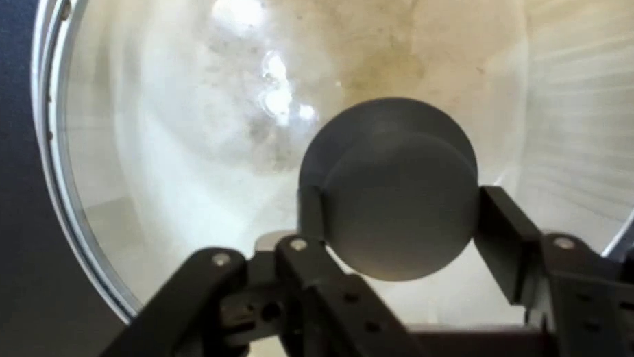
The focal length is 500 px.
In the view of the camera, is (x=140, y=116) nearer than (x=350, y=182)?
No

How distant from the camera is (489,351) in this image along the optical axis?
0.302 feet

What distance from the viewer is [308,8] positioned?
25.2 cm

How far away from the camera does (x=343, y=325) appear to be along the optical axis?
0.088 meters

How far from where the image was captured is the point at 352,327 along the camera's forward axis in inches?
3.47

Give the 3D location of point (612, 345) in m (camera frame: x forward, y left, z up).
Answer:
(0.085, -0.049, -0.028)

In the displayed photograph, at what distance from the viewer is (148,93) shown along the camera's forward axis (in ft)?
0.857

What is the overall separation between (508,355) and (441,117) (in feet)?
0.298

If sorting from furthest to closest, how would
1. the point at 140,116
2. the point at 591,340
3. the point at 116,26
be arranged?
1. the point at 140,116
2. the point at 116,26
3. the point at 591,340

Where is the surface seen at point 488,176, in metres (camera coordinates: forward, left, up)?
(0.289, -0.098, 0.001)

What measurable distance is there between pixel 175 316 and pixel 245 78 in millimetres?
186

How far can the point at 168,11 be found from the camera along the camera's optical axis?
247mm

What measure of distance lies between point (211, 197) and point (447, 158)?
0.172m

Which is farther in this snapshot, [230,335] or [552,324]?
[230,335]

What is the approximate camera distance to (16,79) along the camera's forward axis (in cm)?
25.9

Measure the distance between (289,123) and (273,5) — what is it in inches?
2.46

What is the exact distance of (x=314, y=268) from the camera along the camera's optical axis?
11.3cm

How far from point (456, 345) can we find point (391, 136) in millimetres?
76

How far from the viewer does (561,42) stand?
0.246 metres

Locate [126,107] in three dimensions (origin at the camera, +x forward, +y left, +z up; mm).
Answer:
(257, 98, 37)

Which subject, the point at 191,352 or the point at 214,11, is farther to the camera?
the point at 214,11

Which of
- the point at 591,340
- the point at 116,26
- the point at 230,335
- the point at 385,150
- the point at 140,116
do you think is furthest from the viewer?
the point at 140,116

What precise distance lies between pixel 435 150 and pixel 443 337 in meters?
0.070
